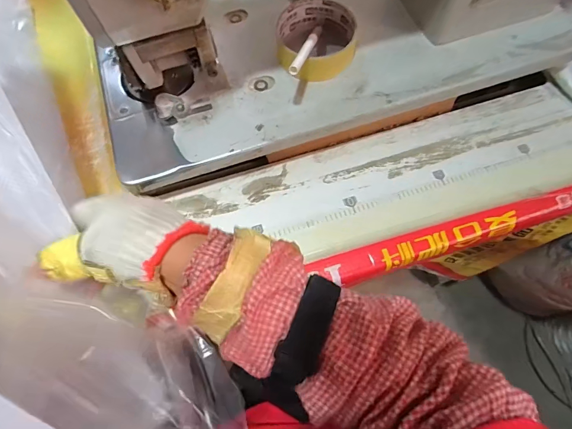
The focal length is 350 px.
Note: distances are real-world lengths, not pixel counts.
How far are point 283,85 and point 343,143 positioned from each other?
3.65 inches

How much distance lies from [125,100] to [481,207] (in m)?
0.375

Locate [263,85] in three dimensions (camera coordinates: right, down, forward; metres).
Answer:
(-0.023, -0.132, 0.363)

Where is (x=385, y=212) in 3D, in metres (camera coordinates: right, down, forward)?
(0.101, -0.002, 0.361)

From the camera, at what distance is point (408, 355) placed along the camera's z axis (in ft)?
0.680

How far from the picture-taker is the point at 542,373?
102.1cm

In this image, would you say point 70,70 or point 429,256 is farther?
point 70,70

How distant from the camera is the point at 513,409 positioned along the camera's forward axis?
0.646ft

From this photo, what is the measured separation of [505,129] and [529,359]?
3.107 feet

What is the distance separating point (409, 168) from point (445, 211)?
6.0 cm

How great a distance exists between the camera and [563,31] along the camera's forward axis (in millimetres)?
374

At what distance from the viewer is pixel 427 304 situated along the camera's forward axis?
1080mm

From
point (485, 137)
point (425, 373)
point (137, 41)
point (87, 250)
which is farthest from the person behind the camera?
point (485, 137)

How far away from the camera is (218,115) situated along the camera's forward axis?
1.143ft

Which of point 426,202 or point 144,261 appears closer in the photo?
point 144,261

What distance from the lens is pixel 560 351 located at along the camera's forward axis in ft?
3.287

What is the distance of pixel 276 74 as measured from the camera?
0.366 metres

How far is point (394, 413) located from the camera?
20.1 cm

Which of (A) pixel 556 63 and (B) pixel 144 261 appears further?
(A) pixel 556 63

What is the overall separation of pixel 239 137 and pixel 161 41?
0.333 ft

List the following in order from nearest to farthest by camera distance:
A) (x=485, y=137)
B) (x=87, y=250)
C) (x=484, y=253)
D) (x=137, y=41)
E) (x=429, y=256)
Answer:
1. (x=87, y=250)
2. (x=137, y=41)
3. (x=429, y=256)
4. (x=485, y=137)
5. (x=484, y=253)

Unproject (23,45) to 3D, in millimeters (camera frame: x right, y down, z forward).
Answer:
(-299, -193, 403)

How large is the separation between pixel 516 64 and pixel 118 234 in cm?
40.4
